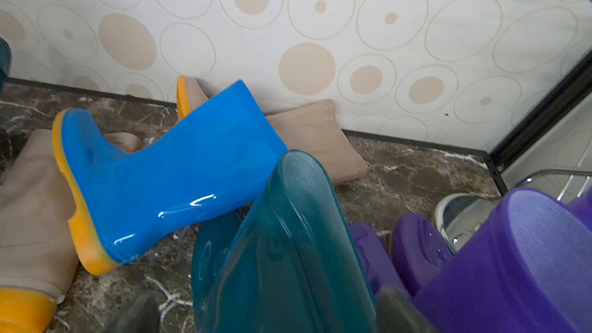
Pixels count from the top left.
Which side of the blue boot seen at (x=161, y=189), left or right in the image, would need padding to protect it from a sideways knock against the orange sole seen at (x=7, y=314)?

left

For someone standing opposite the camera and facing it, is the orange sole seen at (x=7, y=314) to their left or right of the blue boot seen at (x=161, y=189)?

right

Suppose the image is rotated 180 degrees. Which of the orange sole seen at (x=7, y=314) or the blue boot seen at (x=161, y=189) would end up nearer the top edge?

the orange sole

